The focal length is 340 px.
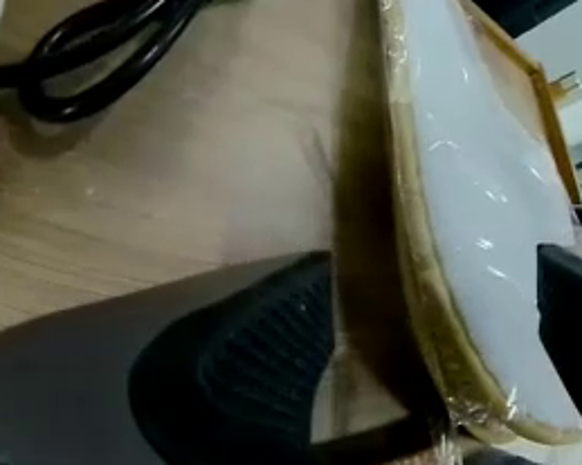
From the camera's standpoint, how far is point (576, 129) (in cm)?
52.9

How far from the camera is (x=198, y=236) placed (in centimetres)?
11.8

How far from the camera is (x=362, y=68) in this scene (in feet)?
0.516

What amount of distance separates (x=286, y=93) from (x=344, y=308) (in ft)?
0.290

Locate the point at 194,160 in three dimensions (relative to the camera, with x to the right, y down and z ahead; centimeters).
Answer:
(-3.3, -2.2, 11.9)

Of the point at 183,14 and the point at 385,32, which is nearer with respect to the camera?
the point at 183,14

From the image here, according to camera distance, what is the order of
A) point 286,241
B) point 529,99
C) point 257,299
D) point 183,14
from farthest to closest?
1. point 529,99
2. point 286,241
3. point 183,14
4. point 257,299

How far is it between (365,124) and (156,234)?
0.098 meters

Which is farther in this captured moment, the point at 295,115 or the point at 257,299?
the point at 295,115

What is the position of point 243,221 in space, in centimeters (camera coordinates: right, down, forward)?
(-1.6, -0.4, 12.5)

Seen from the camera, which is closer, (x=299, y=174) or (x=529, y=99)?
(x=299, y=174)

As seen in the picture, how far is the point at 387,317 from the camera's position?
0.146 m

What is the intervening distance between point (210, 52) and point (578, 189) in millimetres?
301

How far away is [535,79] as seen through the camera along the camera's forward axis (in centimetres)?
25.9

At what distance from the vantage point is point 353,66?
0.154 metres

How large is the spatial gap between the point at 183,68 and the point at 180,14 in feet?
0.065

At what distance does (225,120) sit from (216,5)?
0.049 metres

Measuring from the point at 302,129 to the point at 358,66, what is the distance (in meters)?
0.051

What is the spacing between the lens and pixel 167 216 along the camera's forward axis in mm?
114

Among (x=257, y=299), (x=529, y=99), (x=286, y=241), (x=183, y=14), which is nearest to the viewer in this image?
(x=257, y=299)

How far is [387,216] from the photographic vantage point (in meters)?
0.153

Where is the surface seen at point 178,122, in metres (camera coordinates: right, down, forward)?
(-0.039, -0.034, 0.118)

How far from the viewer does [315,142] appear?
14.1cm
